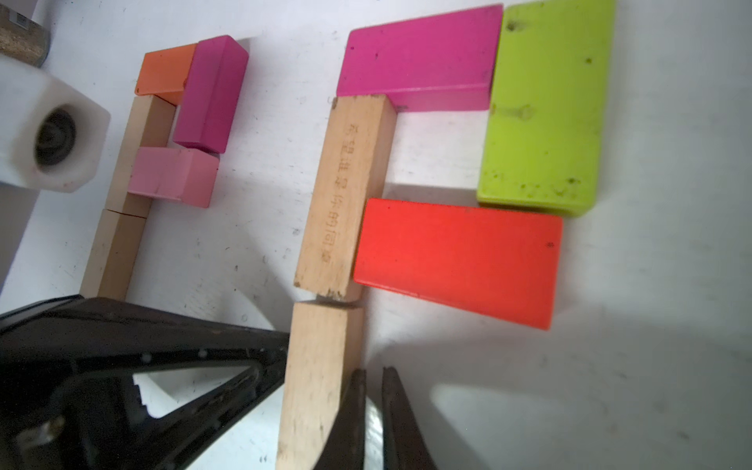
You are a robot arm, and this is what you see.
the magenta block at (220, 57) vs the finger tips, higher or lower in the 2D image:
higher
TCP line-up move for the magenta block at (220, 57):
3.4 inches left / 4.1 inches up
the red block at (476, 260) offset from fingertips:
1.2 inches right / 1.8 inches up / 0.2 inches forward
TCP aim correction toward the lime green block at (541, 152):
1.9 inches right / 2.9 inches up
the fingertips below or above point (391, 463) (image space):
above
